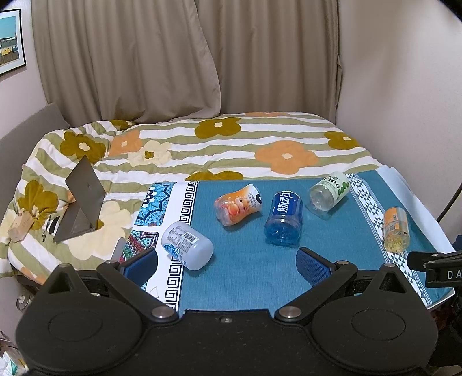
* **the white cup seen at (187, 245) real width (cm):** 6
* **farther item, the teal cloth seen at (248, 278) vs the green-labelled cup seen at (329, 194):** green-labelled cup
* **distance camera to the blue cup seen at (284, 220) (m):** 0.35
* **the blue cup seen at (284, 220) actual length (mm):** 104
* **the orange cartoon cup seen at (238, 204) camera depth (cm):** 40
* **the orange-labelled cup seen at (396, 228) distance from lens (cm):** 32
